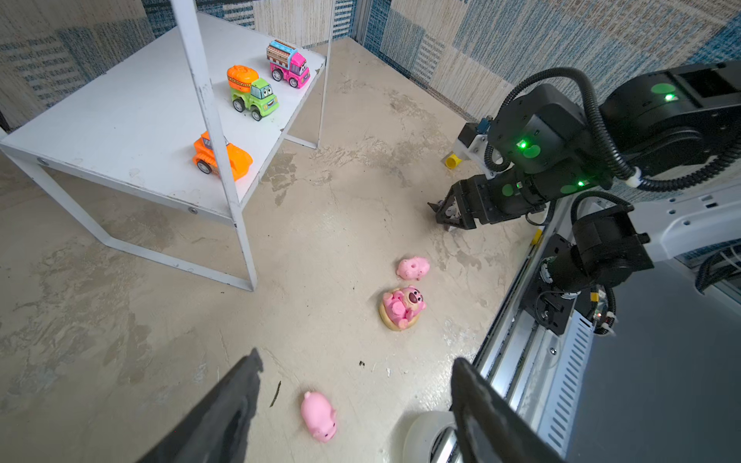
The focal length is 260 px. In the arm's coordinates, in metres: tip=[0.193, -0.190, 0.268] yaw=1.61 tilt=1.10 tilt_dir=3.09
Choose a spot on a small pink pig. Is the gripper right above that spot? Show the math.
Small pink pig: pixel (317, 412)
Going straight down, the gripper lands at: (315, 407)
Offset right in the image ≈ 0.003 m
Offset up in the image ≈ -0.003 m
Image right, in the arm's axes = (cos(yaw), sin(yaw)) = (cos(1.61), sin(1.61)) = (-0.039, 0.999)
Image up, in the arm's axes = (-sin(yaw), cos(yaw)) = (-0.999, -0.039)
Move = offset right × image right + offset up × image up = 0.003 × (-0.039, 0.999) + (-0.003) × (-0.999, -0.039) = (0.003, 0.003) m
Goal = tip + move = (0.193, -0.190) + (0.003, 0.003) = (0.196, -0.187) m
Distance to move = √(0.003² + 0.003²) = 0.004 m
Lined up (within 0.02 m)? 0.004 < 0.02, so yes
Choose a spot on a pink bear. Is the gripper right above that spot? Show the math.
Pink bear: pixel (405, 304)
Going straight down, the gripper lands at: (315, 407)
Offset right in the image ≈ 0.112 m
Offset up in the image ≈ 0.109 m
Image right, in the arm's axes = (cos(yaw), sin(yaw)) = (cos(1.61), sin(1.61)) = (-0.039, 0.999)
Image up, in the arm's axes = (-sin(yaw), cos(yaw)) = (-0.999, -0.039)
Move = offset right × image right + offset up × image up = 0.112 × (-0.039, 0.999) + 0.109 × (-0.999, -0.039) = (-0.113, 0.108) m
Goal = tip + move = (0.193, -0.190) + (-0.113, 0.108) = (0.080, -0.082) m
Distance to move = √((-0.113)² + 0.108²) = 0.156 m
Lined up (within 0.02 m)? 0.156 ≥ 0.02, so no
